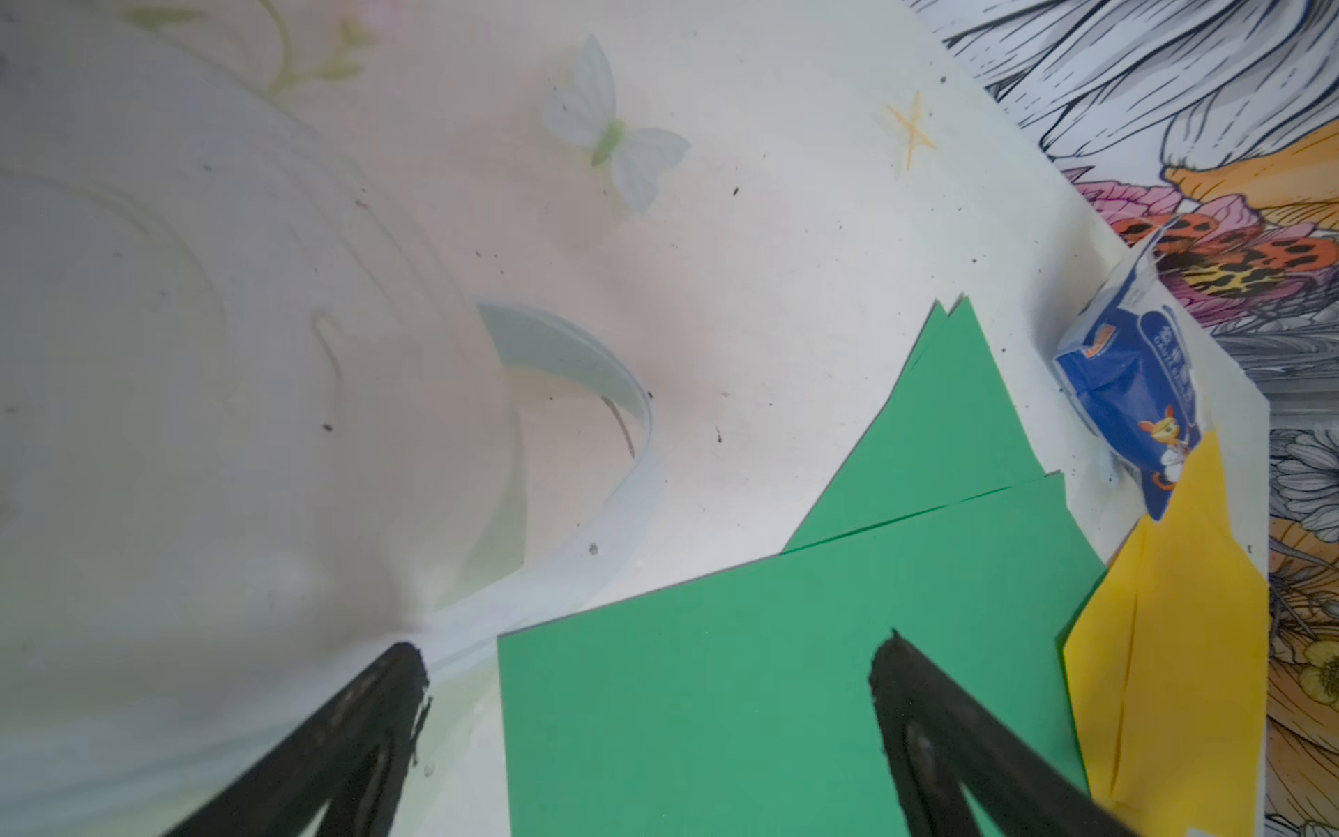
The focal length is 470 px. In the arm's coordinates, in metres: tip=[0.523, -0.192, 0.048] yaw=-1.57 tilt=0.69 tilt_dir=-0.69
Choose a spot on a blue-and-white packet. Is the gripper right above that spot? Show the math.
Blue-and-white packet: at (1132, 391)
Spot straight below the gripper: (594, 610)
Error right in the picture ~ 0.285 m
Error up in the picture ~ 0.062 m
Picture right, in the arm's axes = (cos(yaw), sin(yaw)) = (cos(-1.57), sin(-1.57)) = (0.001, -1.000)
Picture up, in the arm's axes = (-sin(yaw), cos(yaw)) = (1.000, 0.001)
Move = error right * picture right + error up * picture up = 0.285 * (0.001, -1.000) + 0.062 * (1.000, 0.001) = (0.062, -0.285) m
Target = tip + move = (0.523, -0.192) + (0.062, -0.285) = (0.585, -0.477) m
Distance to move = sqrt(0.062**2 + (-0.285)**2) = 0.292 m
Lined up (within 0.02 m)? 0.292 >= 0.02, so no
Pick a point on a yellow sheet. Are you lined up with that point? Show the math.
Yellow sheet: at (1174, 651)
Spot straight below the gripper: (594, 610)
Error right in the picture ~ 0.417 m
Error up in the picture ~ -0.098 m
Picture right, in the arm's axes = (cos(yaw), sin(yaw)) = (cos(-1.57), sin(-1.57)) = (0.001, -1.000)
Picture up, in the arm's axes = (-sin(yaw), cos(yaw)) = (1.000, 0.001)
Move = error right * picture right + error up * picture up = 0.417 * (0.001, -1.000) + (-0.098) * (1.000, 0.001) = (-0.098, -0.417) m
Target = tip + move = (0.523, -0.192) + (-0.098, -0.417) = (0.425, -0.609) m
Distance to move = sqrt((-0.098)**2 + (-0.417)**2) = 0.428 m
Lined up (within 0.02 m)? 0.428 >= 0.02, so no
